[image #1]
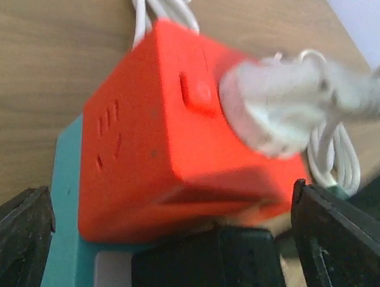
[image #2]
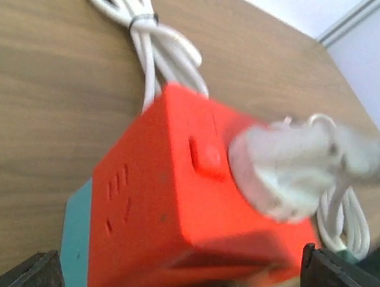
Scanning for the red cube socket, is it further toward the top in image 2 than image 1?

No.

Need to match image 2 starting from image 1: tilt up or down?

Up.

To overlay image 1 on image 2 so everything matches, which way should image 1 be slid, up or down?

Down.

